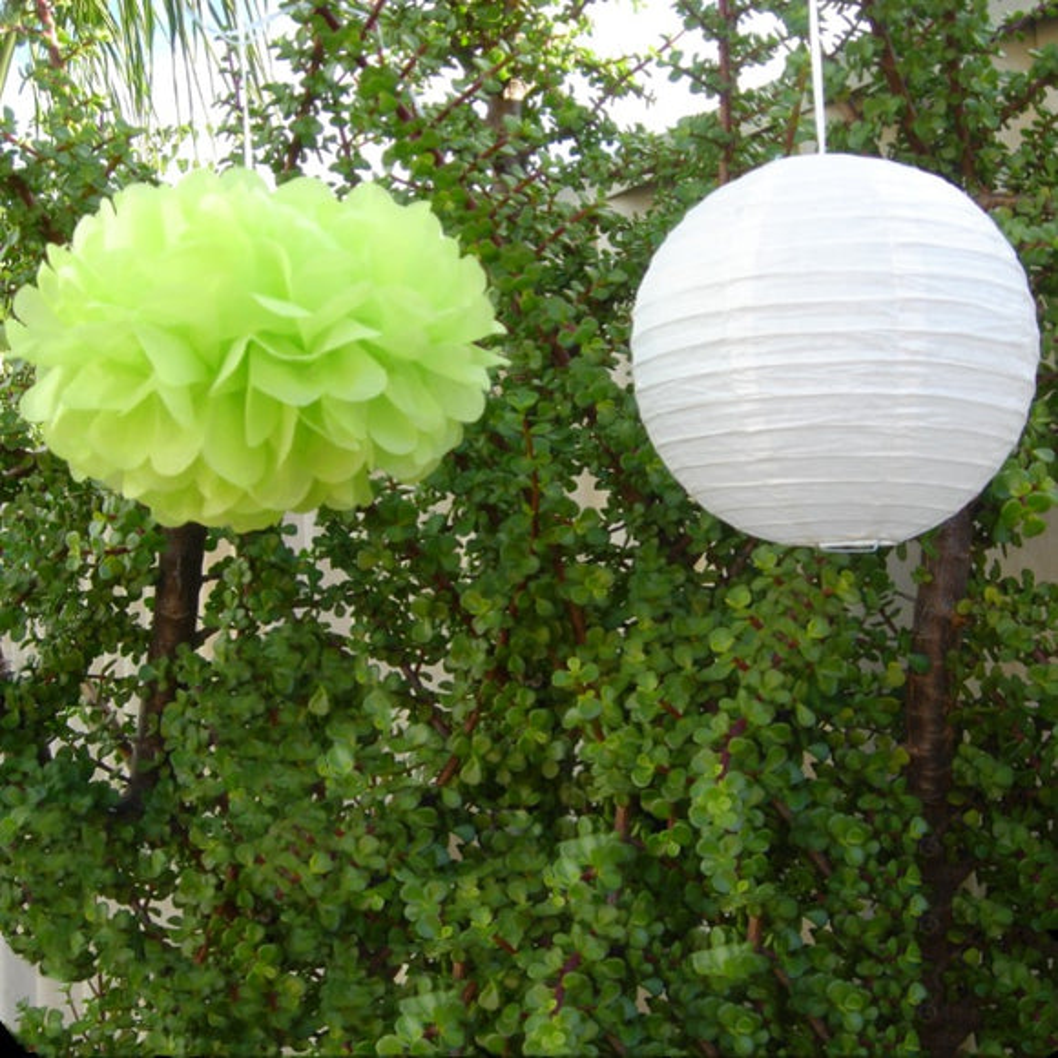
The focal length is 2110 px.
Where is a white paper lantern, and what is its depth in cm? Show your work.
Location: (836, 352)
Edges: (635, 378), (1037, 327)
Size in the image = √((1037 - 635)² + (378 - 327)²) = 405 px
Actual size ≈ 28.1 cm
Depth = focal length × actual size / size in the image = 2110 × 28.1 / 405 = 146.4 cm
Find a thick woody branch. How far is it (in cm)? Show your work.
Location: (166, 650)
Edges: (134, 814), (192, 522)
Size in the image = √((192 - 134)² + (814 - 522)²) = 298 px
Actual size ≈ 30.9 cm
Depth = focal length × actual size / size in the image = 2110 × 30.9 / 298 = 218.8 cm
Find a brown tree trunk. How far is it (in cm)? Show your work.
Location: (940, 776)
Edges: (940, 529), (940, 1055)
Size in the image = 1055 - 529 = 526 px
Actual size ≈ 48.7 cm
Depth = focal length × actual size / size in the image = 2110 × 48.7 / 526 = 195.4 cm
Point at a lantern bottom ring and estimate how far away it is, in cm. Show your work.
Location: (852, 546)
Edges: (819, 546), (891, 544)
Size in the image = √((891 - 819)² + (546 - 544)²) = 72 px
Actual size ≈ 5.4 cm
Depth = focal length × actual size / size in the image = 2110 × 5.4 / 72 = 158.2 cm
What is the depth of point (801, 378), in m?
1.438
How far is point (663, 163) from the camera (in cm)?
219.4
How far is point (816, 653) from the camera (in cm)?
177.9
